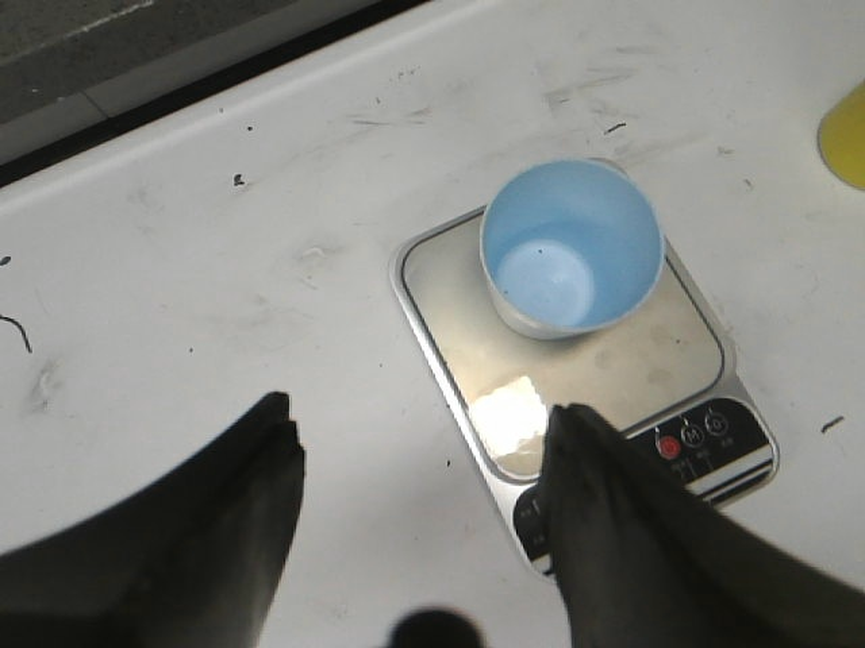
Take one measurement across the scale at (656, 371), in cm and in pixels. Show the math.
True size ≈ 14.6 cm
Edge pixels: (457, 422), (707, 306)
Size in the image = √((707 - 457)² + (422 - 306)²) = 276 px
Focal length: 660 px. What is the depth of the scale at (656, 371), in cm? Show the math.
Depth = focal length · true size / size in the image = 660 · 14.6 / 276 = 34.9 cm
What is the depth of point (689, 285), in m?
0.355
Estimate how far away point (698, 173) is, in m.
0.411
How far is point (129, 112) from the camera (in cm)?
42.8
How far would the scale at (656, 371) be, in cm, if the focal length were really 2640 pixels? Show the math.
Depth = focal length · true size / size in the image = 2640 · 14.6 / 276 = 139.7 cm
